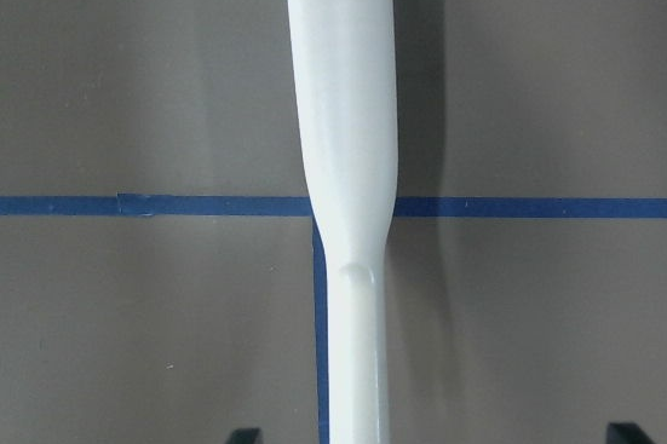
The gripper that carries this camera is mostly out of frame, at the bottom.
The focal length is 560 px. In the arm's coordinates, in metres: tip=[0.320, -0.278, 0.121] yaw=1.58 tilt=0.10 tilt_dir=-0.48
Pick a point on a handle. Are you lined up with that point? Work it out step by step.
Handle: pixel (345, 127)
Where the gripper would land: (426, 304)
Offset right in the image ≈ -0.030 m
Offset up in the image ≈ 0.089 m
Image right, in the arm's axes = (cos(yaw), sin(yaw)) = (cos(1.58), sin(1.58)) = (-0.009, 1.000)
Image up, in the arm's axes = (-sin(yaw), cos(yaw)) = (-1.000, -0.009)
Move = offset right * image right + offset up * image up = -0.030 * (-0.009, 1.000) + 0.089 * (-1.000, -0.009) = (-0.089, -0.031) m
Target = tip + move = (0.320, -0.278) + (-0.089, -0.031) = (0.231, -0.309) m
Length of the move = sqrt((-0.089)^2 + (-0.031)^2) = 0.094 m
Lined up (within 0.02 m)? 0.094 >= 0.02, so no
